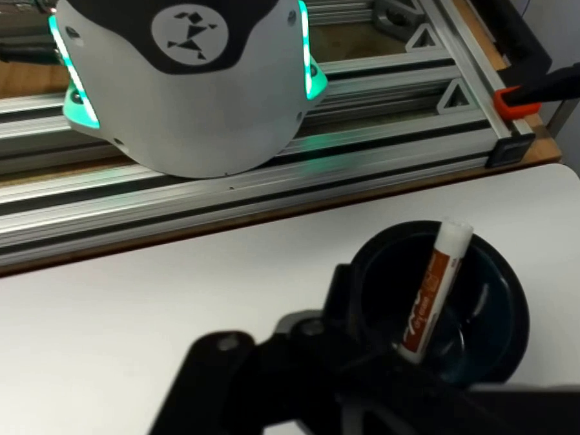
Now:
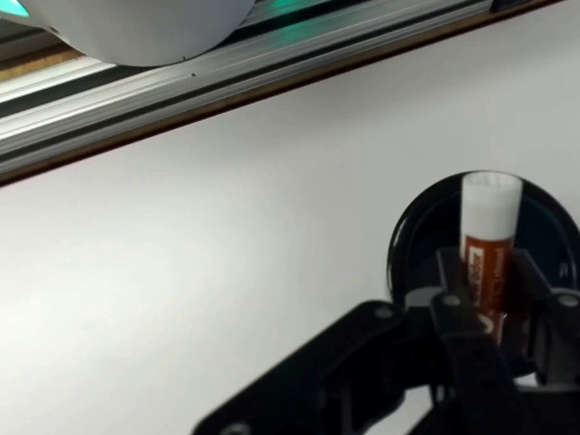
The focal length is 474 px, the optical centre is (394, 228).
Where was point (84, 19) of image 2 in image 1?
[150, 132]
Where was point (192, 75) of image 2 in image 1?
[229, 188]
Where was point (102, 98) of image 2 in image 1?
[143, 200]
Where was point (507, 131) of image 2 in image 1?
hidden
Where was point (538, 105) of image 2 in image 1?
[527, 244]
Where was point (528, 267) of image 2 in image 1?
on the gripper
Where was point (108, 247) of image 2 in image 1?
[109, 341]
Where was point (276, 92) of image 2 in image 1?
[295, 214]
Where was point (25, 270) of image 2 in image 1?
[17, 358]
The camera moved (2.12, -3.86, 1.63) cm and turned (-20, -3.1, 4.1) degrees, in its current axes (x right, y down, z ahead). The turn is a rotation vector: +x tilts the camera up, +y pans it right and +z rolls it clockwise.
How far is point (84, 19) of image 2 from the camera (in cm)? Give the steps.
In image 1: (150, 132)
Lens distortion: small
Corrected for the turn = (150, 132) rotated by (20, 3.1, -4.1) degrees = (138, -36)
Shift in y = -36 − 19 = -55 px
Pixels from centre = -36 − 228 = -264 px
Depth = (focal length × move down − pixels from centre × move ahead) / shift = (474 × (-3.86) − (-264) × 1.63) / (-55) = (-1829.64 − (-430.32)) / (-55) = -1399.32 / (-55) = 25.4 cm
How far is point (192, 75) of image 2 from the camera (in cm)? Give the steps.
In image 1: (229, 188)
Lens distortion: small
Corrected for the turn = (229, 188) rotated by (20, 3.1, -4.1) degrees = (235, 24)
Shift in y = 24 − 75 = -51 px
Pixels from centre = 24 − 228 = -204 px
Depth = (focal length × move down − pixels from centre × move ahead) / shift = (474 × (-3.86) − (-204) × 1.63) / (-51) = (-1829.64 − (-332.52)) / (-51) = -1497.12 / (-51) = 29.4 cm
